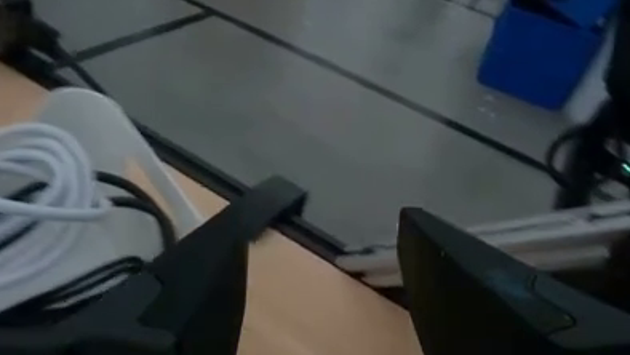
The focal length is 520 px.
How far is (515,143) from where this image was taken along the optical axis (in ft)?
7.01

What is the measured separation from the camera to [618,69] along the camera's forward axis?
0.40 metres

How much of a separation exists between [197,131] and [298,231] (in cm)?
145.4

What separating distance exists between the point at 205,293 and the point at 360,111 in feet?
6.66

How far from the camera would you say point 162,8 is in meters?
2.38

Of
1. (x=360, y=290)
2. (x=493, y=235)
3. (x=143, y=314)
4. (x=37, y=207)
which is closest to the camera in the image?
(x=143, y=314)

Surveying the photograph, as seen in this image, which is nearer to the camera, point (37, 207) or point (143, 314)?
point (143, 314)

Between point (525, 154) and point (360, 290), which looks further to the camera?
point (525, 154)

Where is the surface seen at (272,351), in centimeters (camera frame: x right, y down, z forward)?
(-2.1, 8.5, 25.9)

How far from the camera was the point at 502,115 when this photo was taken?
2307 millimetres

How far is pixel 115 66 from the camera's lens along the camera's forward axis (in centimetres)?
190.9

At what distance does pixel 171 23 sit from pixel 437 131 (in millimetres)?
1272

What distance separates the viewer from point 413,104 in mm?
2208

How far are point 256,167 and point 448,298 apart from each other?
62.05 inches

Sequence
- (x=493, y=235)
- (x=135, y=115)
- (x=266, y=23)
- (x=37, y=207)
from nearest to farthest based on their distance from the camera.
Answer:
(x=37, y=207) → (x=493, y=235) → (x=135, y=115) → (x=266, y=23)

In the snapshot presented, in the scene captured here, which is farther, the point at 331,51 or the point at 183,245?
the point at 331,51

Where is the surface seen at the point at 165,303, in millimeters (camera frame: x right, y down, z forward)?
(-19, 16, 65)

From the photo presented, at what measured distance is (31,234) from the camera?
0.17m

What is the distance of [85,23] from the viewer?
82.97 inches

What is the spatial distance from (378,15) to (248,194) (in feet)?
9.23

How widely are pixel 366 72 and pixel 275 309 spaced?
84.36 inches

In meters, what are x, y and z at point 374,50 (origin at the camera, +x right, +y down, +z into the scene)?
(0.293, -0.630, 2.547)

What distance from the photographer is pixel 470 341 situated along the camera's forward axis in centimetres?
7.9
